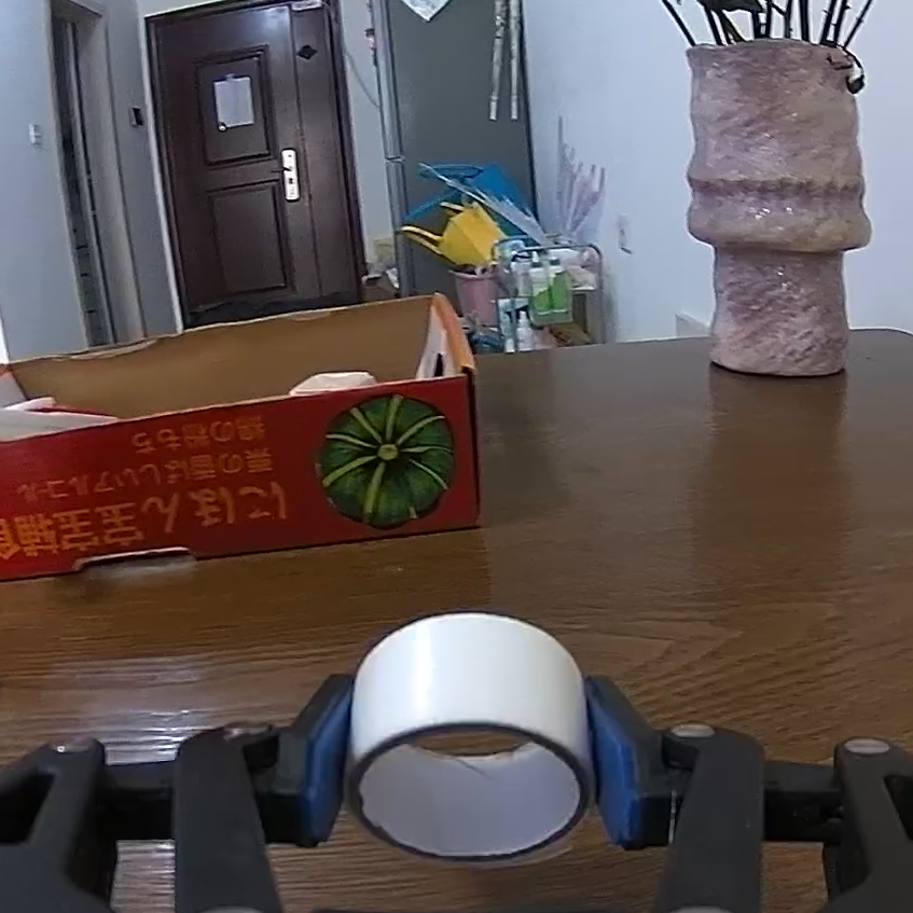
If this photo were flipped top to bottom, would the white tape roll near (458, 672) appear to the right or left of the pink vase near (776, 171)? left
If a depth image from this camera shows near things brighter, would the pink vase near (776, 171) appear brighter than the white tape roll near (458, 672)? no
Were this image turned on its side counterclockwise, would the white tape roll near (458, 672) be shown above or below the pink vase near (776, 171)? below
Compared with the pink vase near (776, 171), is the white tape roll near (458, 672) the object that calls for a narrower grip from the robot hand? yes
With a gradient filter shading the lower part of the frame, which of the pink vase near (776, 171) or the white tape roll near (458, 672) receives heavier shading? the white tape roll
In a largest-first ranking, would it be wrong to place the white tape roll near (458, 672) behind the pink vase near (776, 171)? no
